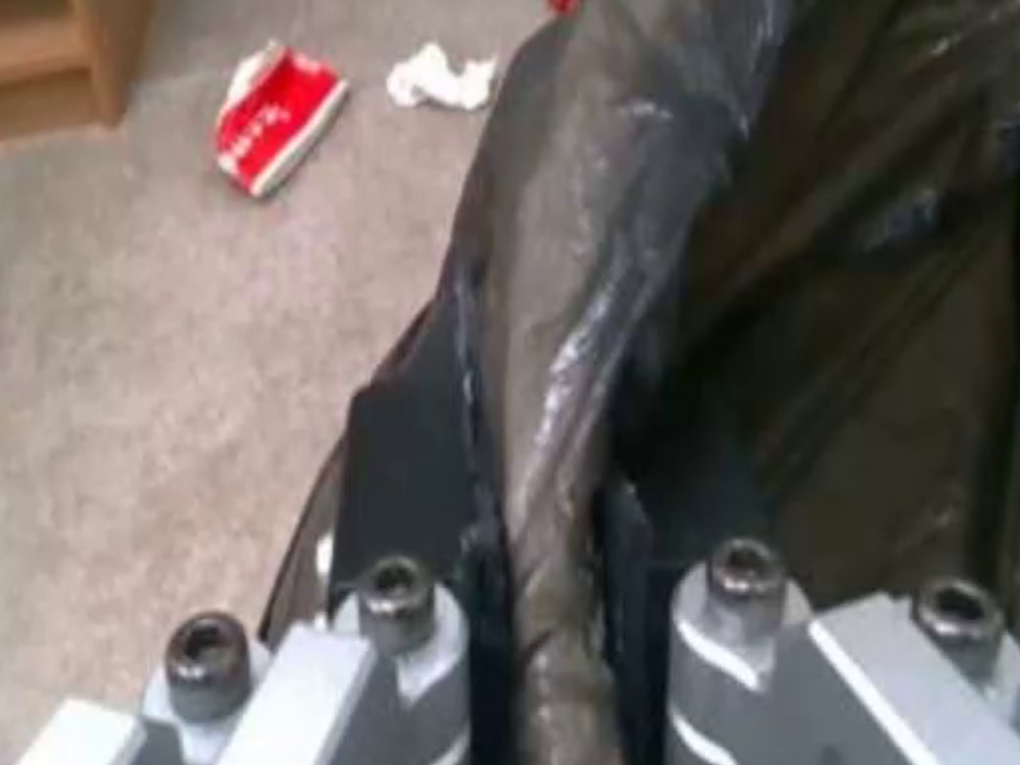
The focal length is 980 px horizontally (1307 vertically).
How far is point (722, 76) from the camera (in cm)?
12.7
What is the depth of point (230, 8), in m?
1.199
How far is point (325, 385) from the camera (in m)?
0.783
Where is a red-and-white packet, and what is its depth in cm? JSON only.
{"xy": [285, 100], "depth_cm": 99.1}
